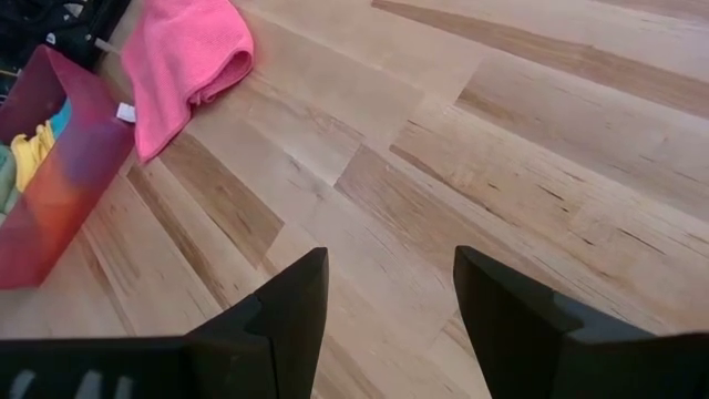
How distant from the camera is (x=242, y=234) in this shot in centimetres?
29.8

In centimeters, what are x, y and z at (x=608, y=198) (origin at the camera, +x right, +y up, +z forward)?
(12.7, 0.1, 18.2)

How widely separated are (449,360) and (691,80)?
19.0 centimetres

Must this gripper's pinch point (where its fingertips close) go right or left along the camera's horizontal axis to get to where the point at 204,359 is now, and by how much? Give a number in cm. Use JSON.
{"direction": "left", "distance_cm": 2.7}

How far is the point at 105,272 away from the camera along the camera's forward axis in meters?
0.38

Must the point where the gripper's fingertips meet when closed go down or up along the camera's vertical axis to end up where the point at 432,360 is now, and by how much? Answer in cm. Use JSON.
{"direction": "down", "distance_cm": 7.3}

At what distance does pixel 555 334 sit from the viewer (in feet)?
0.20

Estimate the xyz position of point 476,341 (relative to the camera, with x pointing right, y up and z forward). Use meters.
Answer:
(0.029, -0.035, 0.090)

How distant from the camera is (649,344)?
4.2 cm

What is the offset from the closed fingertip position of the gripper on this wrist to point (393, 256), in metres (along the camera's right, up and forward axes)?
(0.011, -0.017, 0.121)

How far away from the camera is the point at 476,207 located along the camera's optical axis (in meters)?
0.21

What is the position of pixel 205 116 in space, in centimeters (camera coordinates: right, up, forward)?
(-15.6, 8.5, 35.9)

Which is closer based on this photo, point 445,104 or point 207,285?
point 445,104

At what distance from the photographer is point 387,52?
27.0 cm

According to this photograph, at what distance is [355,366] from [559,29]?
241mm

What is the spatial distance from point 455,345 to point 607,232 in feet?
0.32

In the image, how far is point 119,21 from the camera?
20.07 inches

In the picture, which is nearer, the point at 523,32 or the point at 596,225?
the point at 596,225

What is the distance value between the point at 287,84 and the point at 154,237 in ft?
0.66

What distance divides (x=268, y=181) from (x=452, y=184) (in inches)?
6.00

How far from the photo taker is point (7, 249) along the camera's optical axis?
381mm

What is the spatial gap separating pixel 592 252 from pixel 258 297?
175mm

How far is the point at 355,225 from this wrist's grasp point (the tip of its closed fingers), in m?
0.14

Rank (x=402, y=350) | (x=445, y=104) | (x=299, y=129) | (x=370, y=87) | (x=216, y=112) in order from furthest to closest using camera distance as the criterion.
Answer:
(x=216, y=112)
(x=299, y=129)
(x=370, y=87)
(x=445, y=104)
(x=402, y=350)

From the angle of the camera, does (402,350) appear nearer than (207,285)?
Yes

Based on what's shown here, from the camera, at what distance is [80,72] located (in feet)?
1.49

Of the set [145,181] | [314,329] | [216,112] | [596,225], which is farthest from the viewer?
[145,181]
